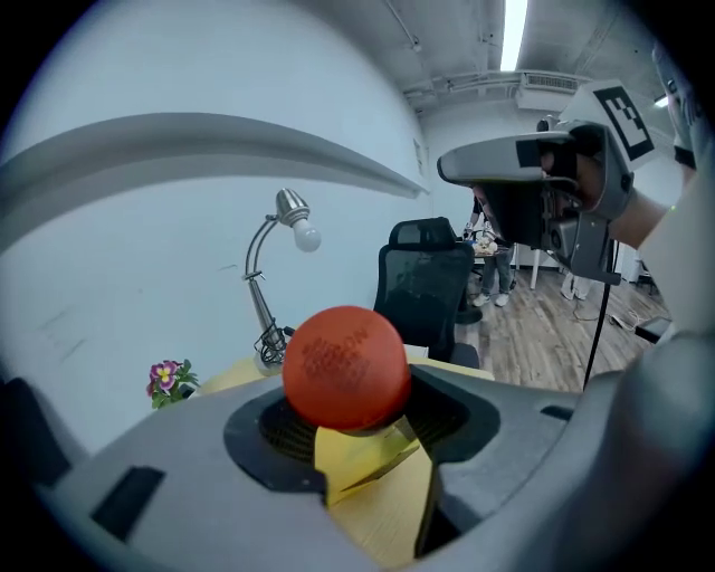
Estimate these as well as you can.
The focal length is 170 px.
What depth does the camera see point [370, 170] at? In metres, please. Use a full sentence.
Point [370, 170] sits 1.320 metres from the camera.
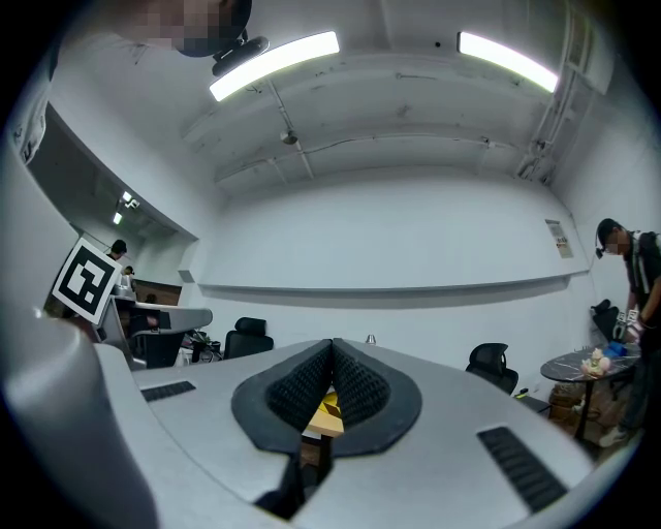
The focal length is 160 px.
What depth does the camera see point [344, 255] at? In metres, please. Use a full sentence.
Point [344, 255] sits 1.500 metres from the camera.
